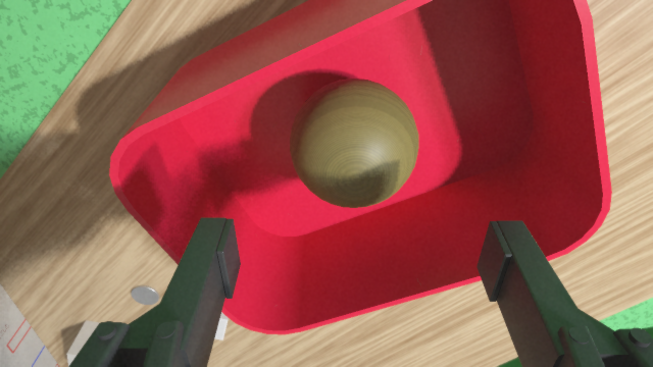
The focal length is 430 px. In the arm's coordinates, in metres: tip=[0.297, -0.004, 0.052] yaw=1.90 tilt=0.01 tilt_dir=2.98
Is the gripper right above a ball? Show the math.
Ball: at (354, 143)
Going straight down, the gripper lands at: (353, 167)
Error right in the image ≈ -0.001 m
Error up in the image ≈ 0.011 m
Image right, in the arm's axes = (cos(yaw), sin(yaw)) = (cos(1.90), sin(1.90)) = (-0.323, 0.946)
Image up, in the arm's axes = (-sin(yaw), cos(yaw)) = (-0.946, -0.323)
Move = error right · image right + error up · image up = -0.001 · (-0.323, 0.946) + 0.011 · (-0.946, -0.323) = (-0.010, -0.004) m
New position = tip + move = (0.297, -0.004) + (-0.010, -0.004) = (0.287, -0.008) m
Length of the move = √((-0.010)² + (-0.004)²) = 0.011 m
Lined up (within 0.02 m)? 0.011 < 0.02, so yes
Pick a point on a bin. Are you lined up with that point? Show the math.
Bin: at (473, 167)
Going straight down, the gripper lands at: (353, 167)
Error right in the image ≈ 0.080 m
Error up in the image ≈ -0.041 m
Image right, in the arm's axes = (cos(yaw), sin(yaw)) = (cos(1.90), sin(1.90)) = (-0.323, 0.946)
Image up, in the arm's axes = (-sin(yaw), cos(yaw)) = (-0.946, -0.323)
Move = error right · image right + error up · image up = 0.080 · (-0.323, 0.946) + (-0.041) · (-0.946, -0.323) = (0.013, 0.089) m
New position = tip + move = (0.297, -0.004) + (0.013, 0.089) = (0.310, 0.085) m
Length of the move = √(0.013² + 0.089²) = 0.090 m
Lined up (within 0.02 m)? 0.090 ≥ 0.02, so no
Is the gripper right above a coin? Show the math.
Coin: at (145, 295)
Going straight down, the gripper lands at: (353, 167)
Error right in the image ≈ -0.159 m
Error up in the image ≈ -0.168 m
Image right, in the arm's axes = (cos(yaw), sin(yaw)) = (cos(1.90), sin(1.90)) = (-0.323, 0.946)
Image up, in the arm's axes = (-sin(yaw), cos(yaw)) = (-0.946, -0.323)
Move = error right · image right + error up · image up = -0.159 · (-0.323, 0.946) + (-0.168) · (-0.946, -0.323) = (0.210, -0.096) m
New position = tip + move = (0.297, -0.004) + (0.210, -0.096) = (0.507, -0.100) m
Length of the move = √(0.210² + (-0.096)²) = 0.231 m
Lined up (within 0.02 m)? 0.231 ≥ 0.02, so no
